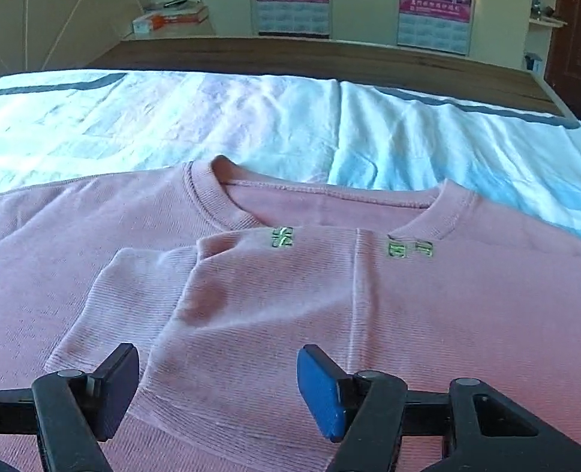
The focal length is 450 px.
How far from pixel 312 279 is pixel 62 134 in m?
0.310

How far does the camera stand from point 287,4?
2141 millimetres

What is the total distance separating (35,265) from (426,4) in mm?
2331

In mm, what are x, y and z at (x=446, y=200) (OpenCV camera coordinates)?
(108, -25, 294)

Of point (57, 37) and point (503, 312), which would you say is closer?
point (503, 312)

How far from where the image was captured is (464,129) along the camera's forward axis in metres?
0.392

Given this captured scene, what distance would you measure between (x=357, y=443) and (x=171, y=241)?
219 mm

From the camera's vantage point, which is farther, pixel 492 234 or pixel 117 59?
pixel 117 59

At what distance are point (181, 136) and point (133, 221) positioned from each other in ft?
0.415

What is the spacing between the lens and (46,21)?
52.95 inches

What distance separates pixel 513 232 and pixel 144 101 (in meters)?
0.373

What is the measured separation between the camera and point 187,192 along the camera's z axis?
0.997 feet

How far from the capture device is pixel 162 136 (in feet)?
1.254

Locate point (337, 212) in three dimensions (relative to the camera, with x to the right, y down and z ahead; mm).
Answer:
(31, -15, 290)

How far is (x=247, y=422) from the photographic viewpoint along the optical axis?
17.3 centimetres

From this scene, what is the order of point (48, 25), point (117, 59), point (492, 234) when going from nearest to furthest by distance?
point (492, 234), point (48, 25), point (117, 59)

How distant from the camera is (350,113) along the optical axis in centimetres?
40.7

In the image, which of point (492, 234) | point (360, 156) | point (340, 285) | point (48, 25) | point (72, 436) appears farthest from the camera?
point (48, 25)

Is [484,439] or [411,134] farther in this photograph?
[411,134]

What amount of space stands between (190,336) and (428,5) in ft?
7.688

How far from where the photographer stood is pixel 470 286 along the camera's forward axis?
0.237m

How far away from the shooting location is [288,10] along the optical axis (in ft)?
7.095

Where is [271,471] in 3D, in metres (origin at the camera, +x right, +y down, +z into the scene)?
(-0.005, 0.093, 0.161)
